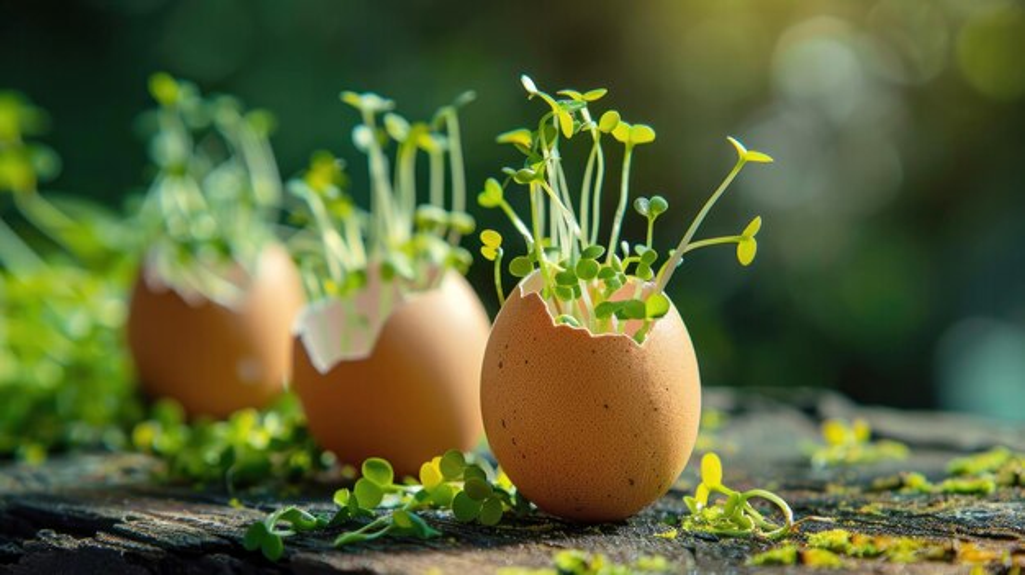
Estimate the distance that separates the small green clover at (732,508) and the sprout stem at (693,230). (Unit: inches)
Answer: 2.2 inches
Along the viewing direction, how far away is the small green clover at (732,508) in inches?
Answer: 14.5 inches
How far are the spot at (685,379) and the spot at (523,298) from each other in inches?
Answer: 1.4 inches
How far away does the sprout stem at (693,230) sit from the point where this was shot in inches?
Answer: 14.5 inches
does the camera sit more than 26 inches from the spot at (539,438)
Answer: nope
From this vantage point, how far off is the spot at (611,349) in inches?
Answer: 14.3 inches
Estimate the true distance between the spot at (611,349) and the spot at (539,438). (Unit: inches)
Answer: 0.9 inches
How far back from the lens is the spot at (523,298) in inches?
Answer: 14.6 inches
